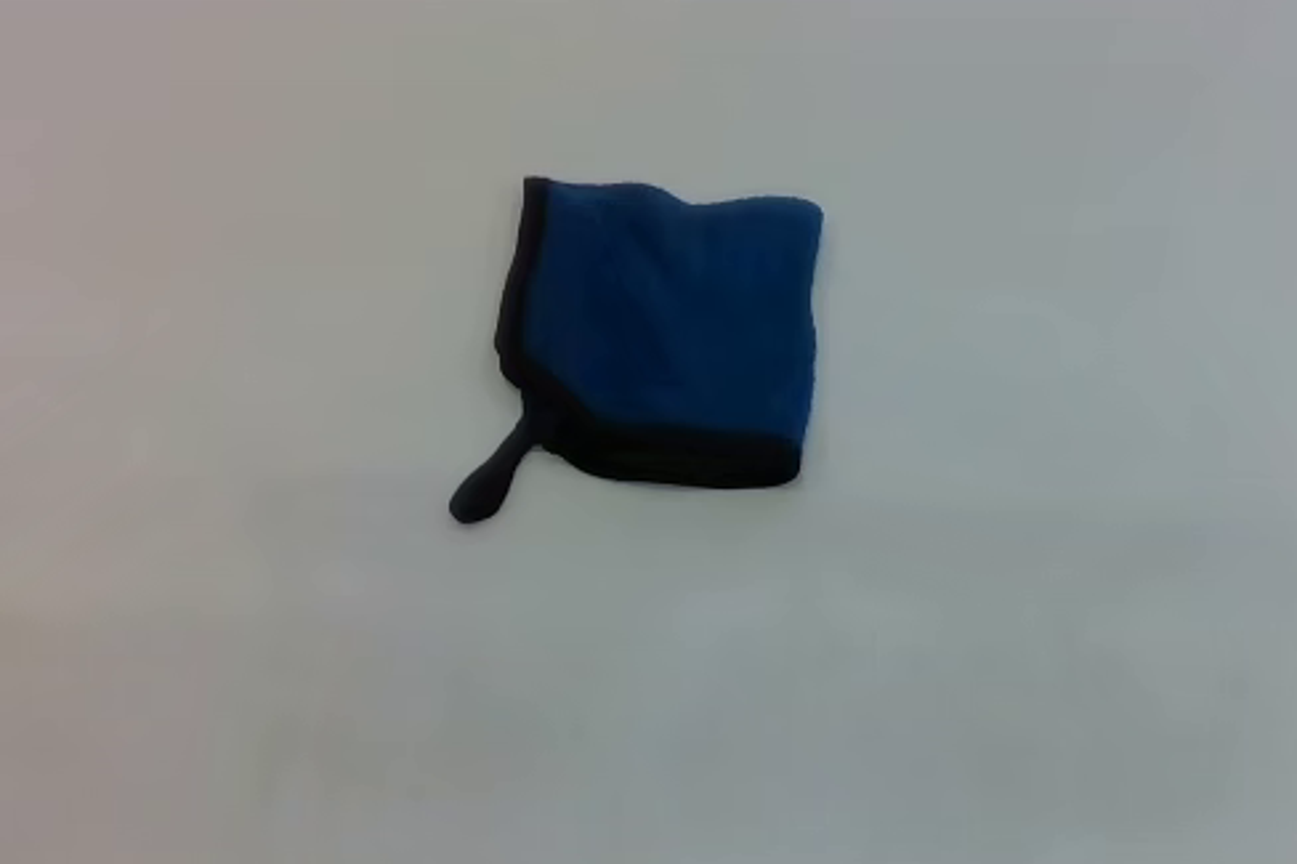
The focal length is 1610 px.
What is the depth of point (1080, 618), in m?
0.522
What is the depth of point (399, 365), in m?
0.558
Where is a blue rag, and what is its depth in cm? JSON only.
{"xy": [657, 323], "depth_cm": 55.7}
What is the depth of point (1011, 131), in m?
0.616
